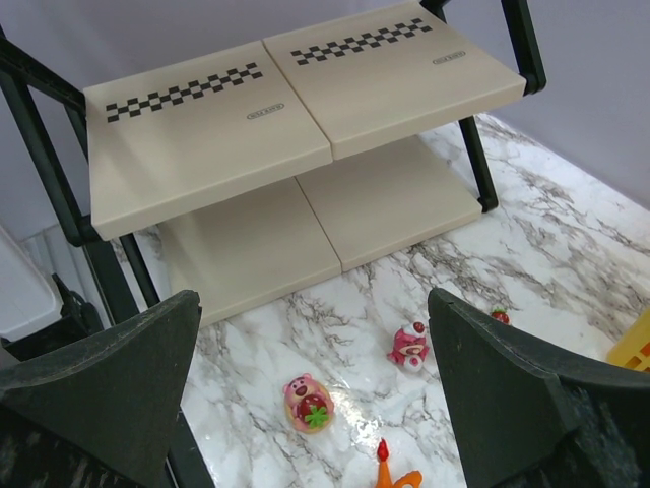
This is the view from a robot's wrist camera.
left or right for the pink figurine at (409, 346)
right
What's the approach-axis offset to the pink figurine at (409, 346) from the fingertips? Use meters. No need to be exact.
0.12
